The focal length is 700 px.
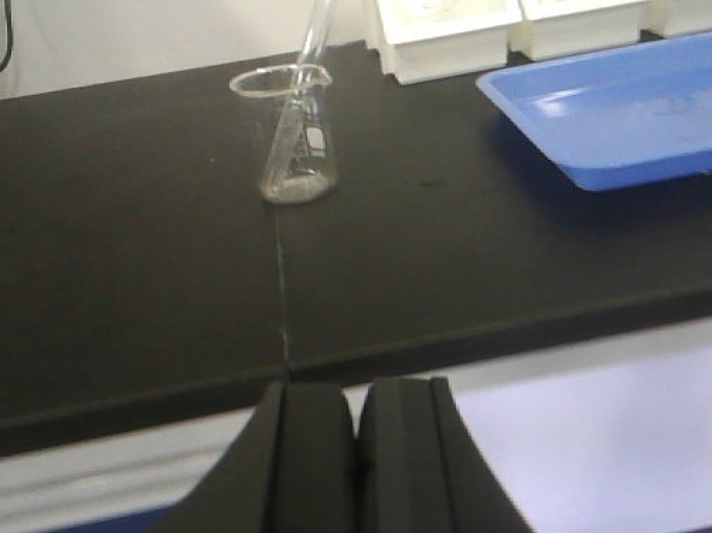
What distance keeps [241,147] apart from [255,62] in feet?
1.140

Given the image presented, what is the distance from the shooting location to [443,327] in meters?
0.407

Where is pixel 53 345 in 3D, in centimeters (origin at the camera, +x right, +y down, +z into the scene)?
(-19.0, 5.0, 44.7)

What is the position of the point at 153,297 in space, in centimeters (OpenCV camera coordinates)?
(-13.7, 2.1, 48.1)

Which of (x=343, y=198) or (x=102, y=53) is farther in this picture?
(x=102, y=53)

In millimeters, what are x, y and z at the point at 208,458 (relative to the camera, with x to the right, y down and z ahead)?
(-88, 116, 427)

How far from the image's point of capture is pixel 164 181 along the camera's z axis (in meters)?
0.658

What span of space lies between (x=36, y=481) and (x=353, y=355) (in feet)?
0.671

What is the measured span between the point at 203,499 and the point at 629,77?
0.716m

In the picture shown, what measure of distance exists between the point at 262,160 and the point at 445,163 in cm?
15.8

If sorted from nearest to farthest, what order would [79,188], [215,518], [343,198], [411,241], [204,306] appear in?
1. [215,518]
2. [204,306]
3. [411,241]
4. [343,198]
5. [79,188]

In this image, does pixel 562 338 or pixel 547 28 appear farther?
pixel 547 28

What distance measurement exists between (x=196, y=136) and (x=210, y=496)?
2.346ft

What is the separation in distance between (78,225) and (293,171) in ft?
0.628

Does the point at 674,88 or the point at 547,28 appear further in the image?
the point at 547,28

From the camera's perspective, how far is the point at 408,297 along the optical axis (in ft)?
1.439

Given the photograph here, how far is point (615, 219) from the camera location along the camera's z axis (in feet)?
1.578

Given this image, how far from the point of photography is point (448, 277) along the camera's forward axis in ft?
1.481

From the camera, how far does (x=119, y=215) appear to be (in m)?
0.606

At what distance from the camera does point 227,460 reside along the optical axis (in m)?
0.093

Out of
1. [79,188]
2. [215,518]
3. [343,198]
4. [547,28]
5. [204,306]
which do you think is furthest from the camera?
[547,28]

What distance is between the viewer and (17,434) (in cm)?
39.1

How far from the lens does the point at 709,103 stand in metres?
0.628
